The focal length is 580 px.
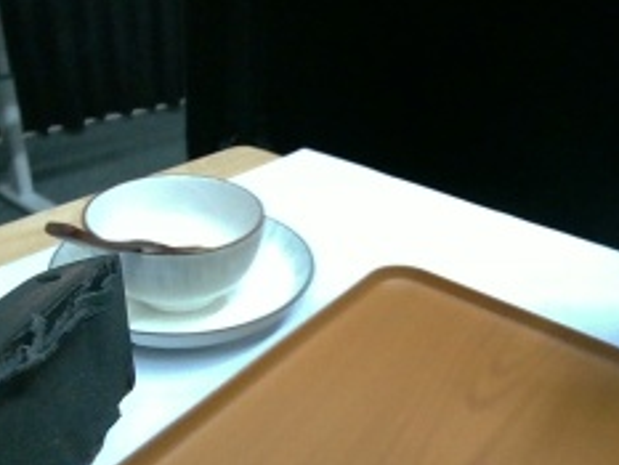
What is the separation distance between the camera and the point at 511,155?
43.79 inches

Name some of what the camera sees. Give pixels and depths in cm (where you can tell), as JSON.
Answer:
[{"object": "empty wooden tray", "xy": [434, 447], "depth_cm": 31.0}, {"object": "white saucer", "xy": [280, 269], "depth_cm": 44.2}, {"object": "white bowl", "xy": [174, 237]}, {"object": "brown spoon", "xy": [107, 243]}]

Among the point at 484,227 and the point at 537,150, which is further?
the point at 537,150

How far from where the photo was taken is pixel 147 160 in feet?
7.428

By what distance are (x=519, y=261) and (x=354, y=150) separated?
0.961 meters

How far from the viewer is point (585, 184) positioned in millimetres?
1007

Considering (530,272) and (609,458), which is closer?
(609,458)

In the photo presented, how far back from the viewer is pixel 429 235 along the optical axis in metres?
0.548

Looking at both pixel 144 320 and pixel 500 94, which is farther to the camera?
pixel 500 94

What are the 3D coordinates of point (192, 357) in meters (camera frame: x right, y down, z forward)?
(-0.074, 0.080, 0.371)

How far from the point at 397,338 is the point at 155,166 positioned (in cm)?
195.2

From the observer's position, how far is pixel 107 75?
2.508 m

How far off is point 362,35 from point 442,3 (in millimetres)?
227

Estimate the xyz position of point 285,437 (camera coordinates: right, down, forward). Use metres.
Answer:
(-0.013, 0.112, 0.313)

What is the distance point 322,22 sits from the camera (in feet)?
4.682

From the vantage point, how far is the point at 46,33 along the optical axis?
2.259 m

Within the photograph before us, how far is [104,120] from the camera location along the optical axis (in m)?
2.581

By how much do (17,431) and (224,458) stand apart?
250 mm
